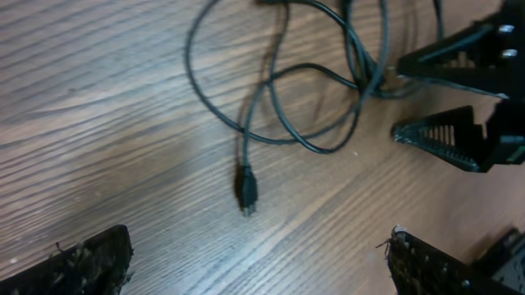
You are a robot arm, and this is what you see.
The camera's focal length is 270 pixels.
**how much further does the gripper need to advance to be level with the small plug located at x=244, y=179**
114 millimetres

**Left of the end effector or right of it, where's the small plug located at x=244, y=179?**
Left

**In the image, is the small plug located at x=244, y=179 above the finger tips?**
Yes

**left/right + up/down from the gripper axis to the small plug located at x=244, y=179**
15 millimetres to the left and 47 millimetres down

